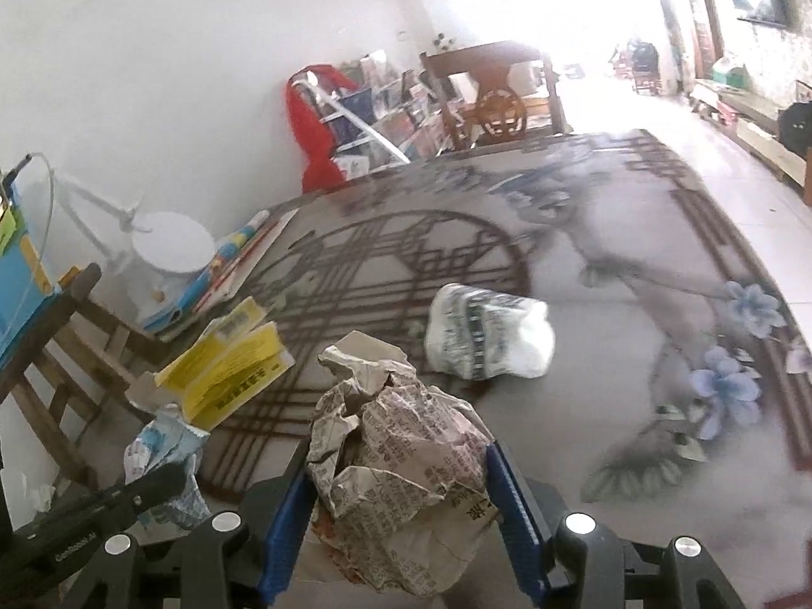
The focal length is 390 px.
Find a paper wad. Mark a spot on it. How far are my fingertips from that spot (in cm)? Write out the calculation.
Where the fingertips would meet: pixel (405, 461), depth ~ 12.9 cm
Paper wad: pixel (403, 516), depth ~ 9.4 cm
Forward = object depth - fingertip depth = 9.4 - 12.9 = -3.5 cm
Right of the fingertips ~ -0.1 cm
Down from the fingertips ~ 0.5 cm
Total distance = sqrt(forward**2 + right**2 + down**2) = sqrt((-3.5)**2 + (-0.1)**2 + 0.5**2) = 3.5 cm
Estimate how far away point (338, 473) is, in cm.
10.0
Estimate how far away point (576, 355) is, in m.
0.249
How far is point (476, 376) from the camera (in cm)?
25.6
